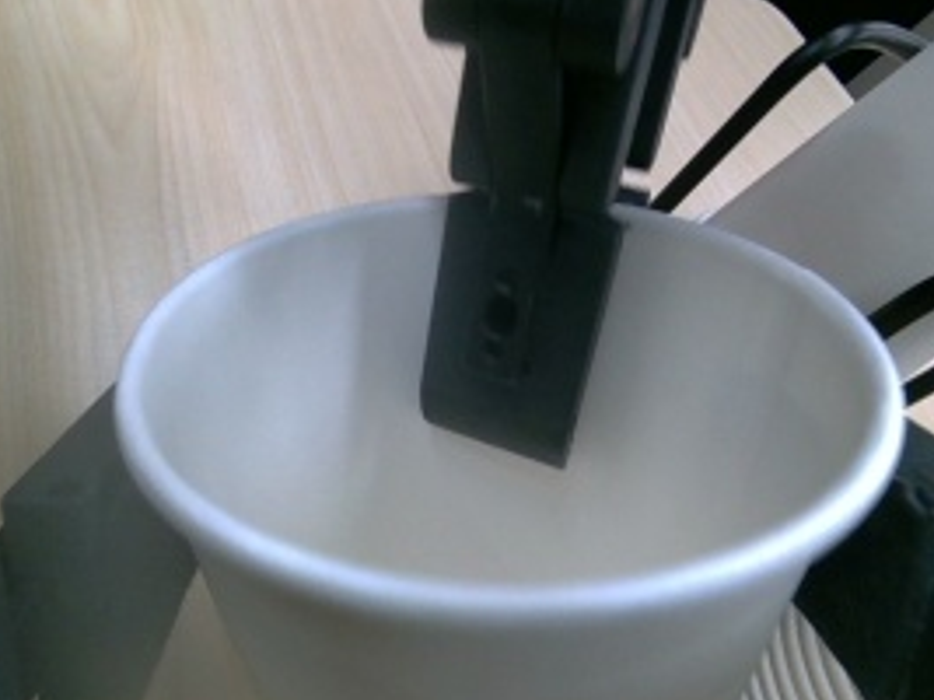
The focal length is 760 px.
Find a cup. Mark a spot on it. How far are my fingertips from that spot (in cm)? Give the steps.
Where the fingertips would meet: pixel (467, 411), depth: about 11.2 cm
Cup: pixel (498, 614), depth: about 4.8 cm
Forward = object depth - fingertip depth = 4.8 - 11.2 = -6.4 cm
Right of the fingertips: about -0.3 cm
Down from the fingertips: about 0.8 cm
Straight-line distance = sqrt(forward^2 + right^2 + down^2) = sqrt((-6.4)^2 + (-0.3)^2 + 0.8^2) = 6.5 cm
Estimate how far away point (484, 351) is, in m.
0.090
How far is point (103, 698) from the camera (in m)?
0.070
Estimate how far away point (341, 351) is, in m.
0.095
